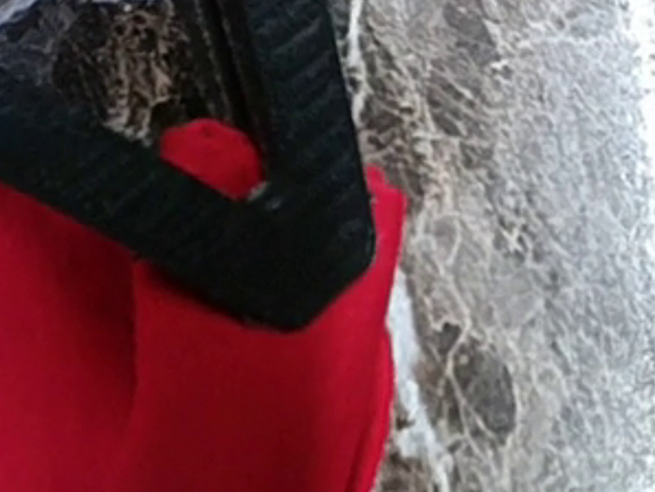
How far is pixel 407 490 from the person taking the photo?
0.11 meters

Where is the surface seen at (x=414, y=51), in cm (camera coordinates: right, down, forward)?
(1.5, -3.2, 12.3)

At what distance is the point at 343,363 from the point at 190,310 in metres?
0.02

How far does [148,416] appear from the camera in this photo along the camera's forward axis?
0.285 feet

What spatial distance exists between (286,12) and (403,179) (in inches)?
2.02

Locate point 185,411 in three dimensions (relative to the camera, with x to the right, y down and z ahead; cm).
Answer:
(-1.6, 1.9, 8.5)

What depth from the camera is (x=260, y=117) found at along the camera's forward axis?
3.10 inches

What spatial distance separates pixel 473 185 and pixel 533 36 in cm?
2.8

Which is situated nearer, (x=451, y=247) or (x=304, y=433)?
(x=304, y=433)

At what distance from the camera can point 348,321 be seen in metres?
0.09

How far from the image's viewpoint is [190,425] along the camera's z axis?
3.37 inches

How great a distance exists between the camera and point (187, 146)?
0.266 feet

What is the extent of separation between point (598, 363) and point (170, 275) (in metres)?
0.07

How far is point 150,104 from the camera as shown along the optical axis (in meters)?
0.13

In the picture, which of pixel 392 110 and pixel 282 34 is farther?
pixel 392 110

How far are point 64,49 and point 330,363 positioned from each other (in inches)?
3.35

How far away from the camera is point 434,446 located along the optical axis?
11.5 centimetres

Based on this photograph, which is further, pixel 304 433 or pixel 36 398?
pixel 36 398

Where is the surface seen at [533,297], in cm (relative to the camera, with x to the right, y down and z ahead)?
(3.2, 0.8, 11.5)

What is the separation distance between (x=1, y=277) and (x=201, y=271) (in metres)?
0.07

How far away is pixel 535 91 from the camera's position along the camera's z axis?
11.9 centimetres
